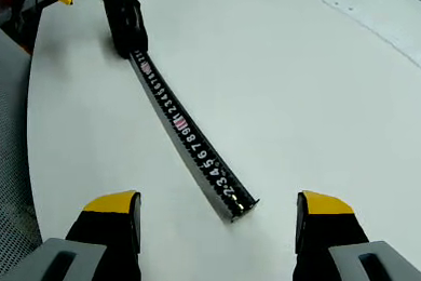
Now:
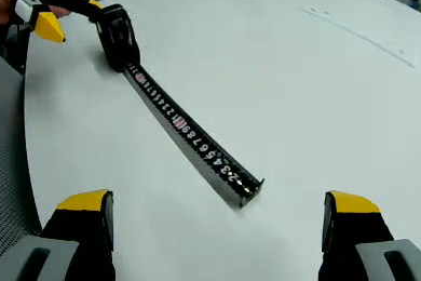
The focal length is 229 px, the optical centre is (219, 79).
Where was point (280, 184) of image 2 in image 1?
[277, 201]
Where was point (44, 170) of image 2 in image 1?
[42, 159]
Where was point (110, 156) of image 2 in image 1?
[107, 151]
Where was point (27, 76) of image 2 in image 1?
[35, 53]
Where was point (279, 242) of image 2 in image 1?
[265, 262]
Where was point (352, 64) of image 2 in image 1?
[373, 71]
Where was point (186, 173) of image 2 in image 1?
[181, 179]
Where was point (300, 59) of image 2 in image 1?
[319, 61]
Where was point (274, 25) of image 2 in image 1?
[295, 18]
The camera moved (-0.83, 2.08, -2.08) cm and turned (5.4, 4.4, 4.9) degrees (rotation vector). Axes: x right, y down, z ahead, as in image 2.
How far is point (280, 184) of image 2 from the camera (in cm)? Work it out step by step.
Match in image 1: (277, 201)
Lens distortion: too large to triangulate
Depth ≈ 18.0 cm
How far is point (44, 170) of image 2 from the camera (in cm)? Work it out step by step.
Match in image 1: (42, 159)
Lens distortion: too large to triangulate
Depth ≈ 17.5 cm
